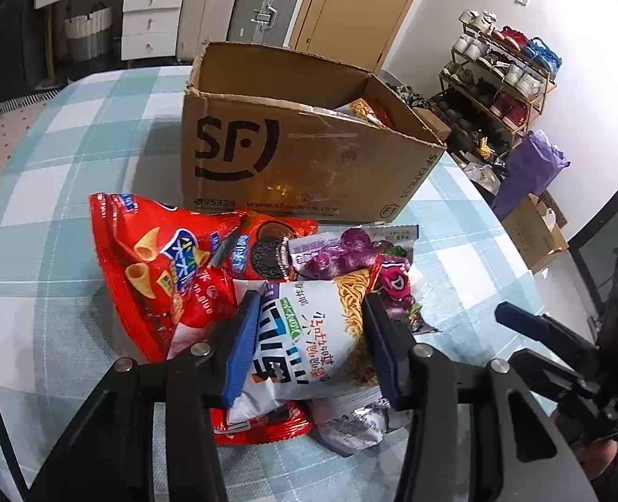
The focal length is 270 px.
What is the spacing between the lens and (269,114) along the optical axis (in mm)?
143

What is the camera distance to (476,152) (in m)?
1.215

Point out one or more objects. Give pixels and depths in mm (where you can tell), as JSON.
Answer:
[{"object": "red corn-cone chip bag", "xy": [158, 261]}, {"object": "white foil noodle-snack bag", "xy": [315, 348], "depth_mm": 106}, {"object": "brown cardboard box", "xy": [293, 152], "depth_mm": 171}]

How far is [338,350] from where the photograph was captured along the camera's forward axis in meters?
0.106

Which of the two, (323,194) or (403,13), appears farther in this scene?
(403,13)

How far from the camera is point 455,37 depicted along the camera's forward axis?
1555 mm

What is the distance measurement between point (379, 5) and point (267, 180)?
2921 millimetres

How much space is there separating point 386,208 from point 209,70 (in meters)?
0.255

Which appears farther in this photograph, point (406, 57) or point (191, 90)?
point (406, 57)

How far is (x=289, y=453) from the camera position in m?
0.148

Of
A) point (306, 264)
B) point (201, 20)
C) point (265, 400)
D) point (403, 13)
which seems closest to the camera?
point (265, 400)

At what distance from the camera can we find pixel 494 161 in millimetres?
1224

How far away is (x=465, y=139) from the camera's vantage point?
156.9cm

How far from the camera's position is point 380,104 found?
29.1 centimetres

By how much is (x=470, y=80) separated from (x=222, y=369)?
2267 mm

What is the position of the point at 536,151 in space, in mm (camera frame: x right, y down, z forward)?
(1399, -576, 1116)

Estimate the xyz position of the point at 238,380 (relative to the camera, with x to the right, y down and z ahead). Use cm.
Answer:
(-2.3, 4.2, 7.7)

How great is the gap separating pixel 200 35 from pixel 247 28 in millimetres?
323
